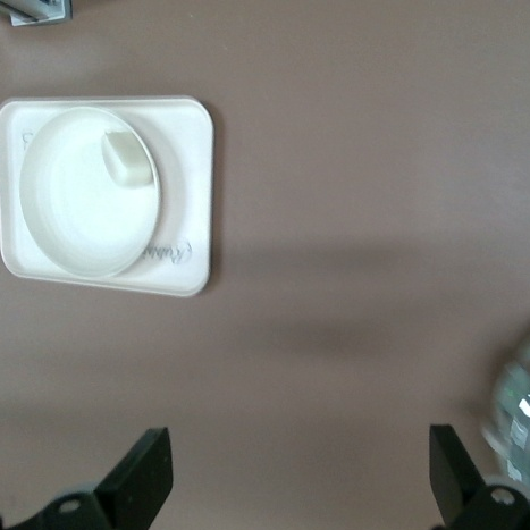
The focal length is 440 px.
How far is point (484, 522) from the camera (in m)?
0.094
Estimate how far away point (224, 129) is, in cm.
48.2
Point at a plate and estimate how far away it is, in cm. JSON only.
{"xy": [91, 221], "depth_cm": 53.9}
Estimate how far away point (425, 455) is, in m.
0.463
